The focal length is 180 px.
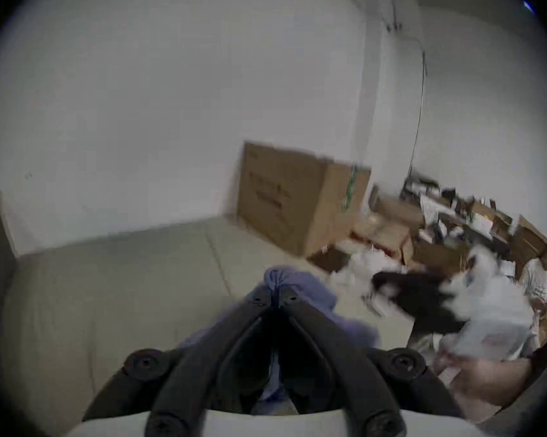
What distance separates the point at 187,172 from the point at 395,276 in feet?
3.312

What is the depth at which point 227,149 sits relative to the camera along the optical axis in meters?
1.019

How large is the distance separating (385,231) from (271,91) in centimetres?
127.2

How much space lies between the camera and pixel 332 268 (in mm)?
829

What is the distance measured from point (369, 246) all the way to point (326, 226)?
41.1cm

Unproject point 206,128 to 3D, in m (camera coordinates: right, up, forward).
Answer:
(-0.364, 0.486, 0.872)

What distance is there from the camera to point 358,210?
43.68 inches

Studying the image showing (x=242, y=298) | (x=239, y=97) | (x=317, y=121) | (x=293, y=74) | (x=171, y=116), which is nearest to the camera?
(x=242, y=298)

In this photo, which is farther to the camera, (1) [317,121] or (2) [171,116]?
(1) [317,121]

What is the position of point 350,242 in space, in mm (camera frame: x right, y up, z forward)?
(490, -155, 1100)

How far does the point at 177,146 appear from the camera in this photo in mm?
811

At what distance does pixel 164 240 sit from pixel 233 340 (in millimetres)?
874

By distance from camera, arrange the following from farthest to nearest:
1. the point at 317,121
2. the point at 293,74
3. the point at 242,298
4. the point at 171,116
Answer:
1. the point at 317,121
2. the point at 293,74
3. the point at 171,116
4. the point at 242,298

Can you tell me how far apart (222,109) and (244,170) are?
1.266ft

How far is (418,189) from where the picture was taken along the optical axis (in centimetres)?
188.4

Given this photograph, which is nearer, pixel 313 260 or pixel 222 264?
pixel 222 264

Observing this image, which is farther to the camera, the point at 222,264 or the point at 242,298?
the point at 222,264

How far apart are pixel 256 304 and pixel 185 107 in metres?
0.985

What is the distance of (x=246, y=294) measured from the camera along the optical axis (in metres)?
0.590

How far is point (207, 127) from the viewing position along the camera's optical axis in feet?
2.869

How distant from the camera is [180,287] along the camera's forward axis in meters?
0.560

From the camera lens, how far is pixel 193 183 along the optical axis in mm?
965

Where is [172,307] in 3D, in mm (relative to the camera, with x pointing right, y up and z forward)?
(-312, -278, 474)
